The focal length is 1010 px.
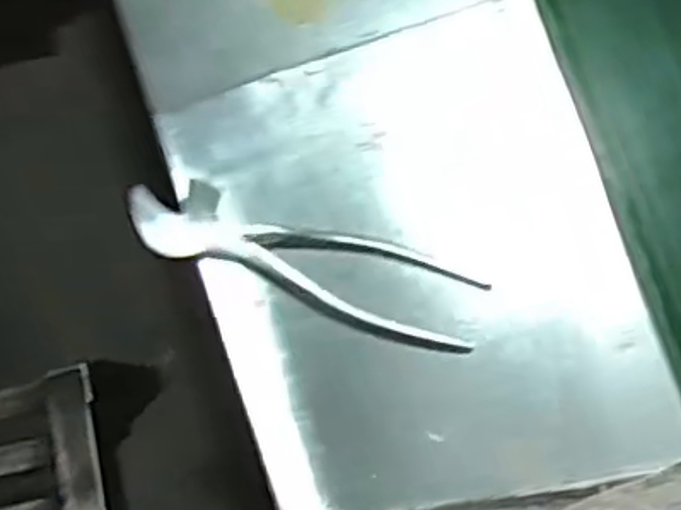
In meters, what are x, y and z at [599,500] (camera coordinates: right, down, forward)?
(0.124, 0.118, 0.479)

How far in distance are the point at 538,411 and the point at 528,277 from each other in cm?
7.4

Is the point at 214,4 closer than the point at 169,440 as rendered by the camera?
Yes

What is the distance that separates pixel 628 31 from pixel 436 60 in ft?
0.395

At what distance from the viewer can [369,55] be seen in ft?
1.899

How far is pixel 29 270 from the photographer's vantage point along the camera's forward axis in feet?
4.957

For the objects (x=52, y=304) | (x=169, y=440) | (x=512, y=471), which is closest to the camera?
(x=512, y=471)

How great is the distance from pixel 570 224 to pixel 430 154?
87 mm

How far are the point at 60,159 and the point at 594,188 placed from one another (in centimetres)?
110.9

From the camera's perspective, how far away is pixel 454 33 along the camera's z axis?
0.573m

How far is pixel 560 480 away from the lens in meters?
0.535

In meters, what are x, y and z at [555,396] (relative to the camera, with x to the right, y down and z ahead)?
(0.116, 0.077, 0.542)

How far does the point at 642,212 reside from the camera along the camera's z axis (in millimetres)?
570

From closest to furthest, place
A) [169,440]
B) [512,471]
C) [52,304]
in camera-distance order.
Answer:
[512,471]
[169,440]
[52,304]

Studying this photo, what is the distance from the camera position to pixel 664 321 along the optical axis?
0.550 metres

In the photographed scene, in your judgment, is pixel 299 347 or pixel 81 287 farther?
pixel 81 287

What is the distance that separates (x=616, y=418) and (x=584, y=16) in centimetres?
23.6

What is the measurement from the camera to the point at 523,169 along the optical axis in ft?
1.844

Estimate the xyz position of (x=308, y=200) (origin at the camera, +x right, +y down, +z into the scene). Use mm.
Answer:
(-18, -30, 567)

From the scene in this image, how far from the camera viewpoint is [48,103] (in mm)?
1479

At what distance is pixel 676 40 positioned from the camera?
593mm

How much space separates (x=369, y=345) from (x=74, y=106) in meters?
1.066

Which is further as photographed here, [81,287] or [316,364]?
[81,287]
